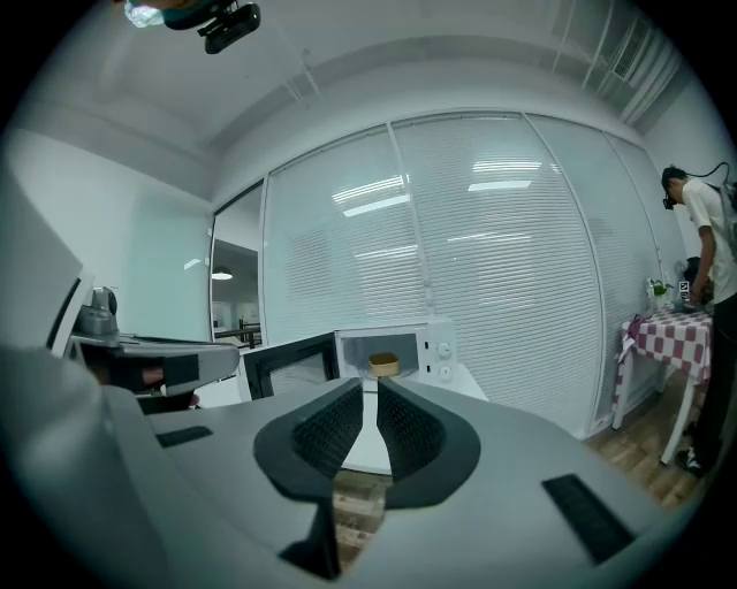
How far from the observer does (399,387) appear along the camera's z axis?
93 mm

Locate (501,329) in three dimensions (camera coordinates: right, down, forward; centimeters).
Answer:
(66.4, 18.0, 72.7)

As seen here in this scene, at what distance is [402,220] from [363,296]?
1.592ft

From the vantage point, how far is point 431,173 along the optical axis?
34.78 inches

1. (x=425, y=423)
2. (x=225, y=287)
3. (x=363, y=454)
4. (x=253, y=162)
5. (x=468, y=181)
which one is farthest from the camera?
(x=225, y=287)

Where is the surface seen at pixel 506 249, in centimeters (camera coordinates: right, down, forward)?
(71.4, -23.0, 74.2)

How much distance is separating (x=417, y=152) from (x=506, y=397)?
153.5cm

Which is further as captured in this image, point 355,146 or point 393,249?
point 355,146

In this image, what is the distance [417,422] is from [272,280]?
1.328 m

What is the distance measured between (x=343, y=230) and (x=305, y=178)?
2.065ft

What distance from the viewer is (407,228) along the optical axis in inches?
36.00

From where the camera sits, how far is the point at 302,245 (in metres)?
1.119

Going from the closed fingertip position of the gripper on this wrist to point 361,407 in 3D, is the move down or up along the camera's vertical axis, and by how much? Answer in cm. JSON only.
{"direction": "down", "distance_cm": 2.2}

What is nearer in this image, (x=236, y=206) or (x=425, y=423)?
(x=425, y=423)

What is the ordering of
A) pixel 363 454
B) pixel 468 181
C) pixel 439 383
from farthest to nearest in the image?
pixel 468 181 → pixel 439 383 → pixel 363 454

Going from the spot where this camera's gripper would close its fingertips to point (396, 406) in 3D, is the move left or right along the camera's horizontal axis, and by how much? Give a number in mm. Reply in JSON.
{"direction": "right", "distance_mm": 23}

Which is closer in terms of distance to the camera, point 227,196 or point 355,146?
point 355,146

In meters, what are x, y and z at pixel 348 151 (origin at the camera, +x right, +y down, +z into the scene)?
(-0.147, -1.071, 1.083)

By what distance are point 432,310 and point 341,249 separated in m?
0.630

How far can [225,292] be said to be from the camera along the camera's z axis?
5.634ft

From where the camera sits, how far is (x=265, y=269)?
3.931 feet

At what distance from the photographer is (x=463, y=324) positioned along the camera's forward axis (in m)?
0.786

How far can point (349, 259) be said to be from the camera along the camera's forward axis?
1007 mm

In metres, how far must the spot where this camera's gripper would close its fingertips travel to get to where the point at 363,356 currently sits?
0.796

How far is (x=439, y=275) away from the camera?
2.744ft

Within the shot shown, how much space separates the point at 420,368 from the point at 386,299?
44.6 centimetres

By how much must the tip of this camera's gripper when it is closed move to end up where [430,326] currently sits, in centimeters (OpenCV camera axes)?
(19.9, 4.8, 40.7)
